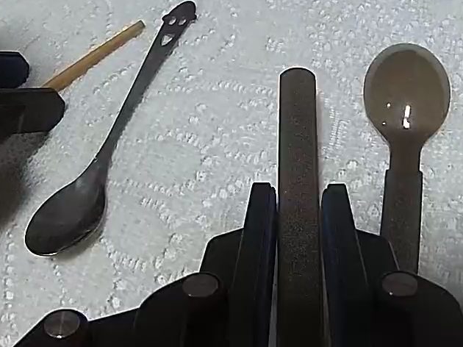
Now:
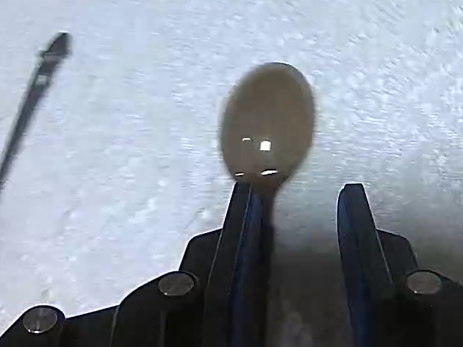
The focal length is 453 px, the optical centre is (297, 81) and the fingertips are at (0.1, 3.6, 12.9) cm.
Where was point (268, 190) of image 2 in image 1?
[414, 145]
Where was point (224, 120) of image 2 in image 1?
[367, 87]
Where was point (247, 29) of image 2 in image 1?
[377, 14]
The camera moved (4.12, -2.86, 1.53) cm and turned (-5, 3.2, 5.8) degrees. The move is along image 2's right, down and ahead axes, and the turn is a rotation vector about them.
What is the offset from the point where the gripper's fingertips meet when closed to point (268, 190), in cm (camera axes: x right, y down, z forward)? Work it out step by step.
Same point in image 1: (414, 145)
Lens distortion: small
With the camera's turn undone = (414, 145) rotated by (5, -3.2, -5.8) degrees = (390, 94)
Parallax in x = 390 − 268 = 122 px
Pixels from centre = 390 − 297 = 93 px
Depth = (focal length × move right − pixels from centre × move ahead) / parallax = (453 × 4.12 − 93 × 1.53) / 122 = (1866.36 − 142.29) / 122 = 1724.07 / 122 = 14.1 cm
Right of the camera = (x − centre x) × depth / focal length = (268 − 297) × 14.1 / 453 = -0.9 cm
Down from the camera = (y − centre y) × depth / focal length = (190 − 81) × 14.1 / 453 = 3.4 cm
Offset = (right, down, depth) − fingertips = (-0.9, 3.4, 14.1) − (0.1, 3.6, 12.9) = (-1.0, -0.2, 1.2) cm
Would the fingertips close on that exact spot? maybe
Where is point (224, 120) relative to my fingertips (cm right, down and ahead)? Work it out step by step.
Same point in image 1: (367, 87)
Lens distortion: small
With the camera's turn undone = (367, 87) rotated by (5, -3.2, -5.8) degrees = (340, 42)
Parallax in x = 340 − 224 = 116 px
Pixels from centre = 340 − 297 = 43 px
Depth = (focal length × move right − pixels from centre × move ahead) / parallax = (453 × 4.12 − 43 × 1.53) / 116 = (1866.36 − 65.79) / 116 = 1800.57 / 116 = 15.5 cm
Right of the camera = (x − centre x) × depth / focal length = (224 − 297) × 15.5 / 453 = -2.5 cm
Down from the camera = (y − centre y) × depth / focal length = (120 − 81) × 15.5 / 453 = 1.3 cm
Offset = (right, down, depth) − fingertips = (-2.5, 1.3, 15.5) − (0.1, 3.6, 12.9) = (-2.6, -2.3, 2.6) cm
Would the fingertips close on that exact spot? no
